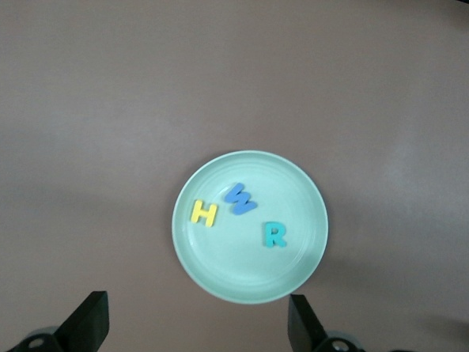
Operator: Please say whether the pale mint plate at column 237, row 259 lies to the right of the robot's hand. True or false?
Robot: true
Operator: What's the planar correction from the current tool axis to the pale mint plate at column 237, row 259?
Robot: 0.036m to the right, 0.050m down
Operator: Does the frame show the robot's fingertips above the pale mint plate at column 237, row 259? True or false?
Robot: false
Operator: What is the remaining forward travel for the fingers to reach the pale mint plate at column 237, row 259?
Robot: 0.252m
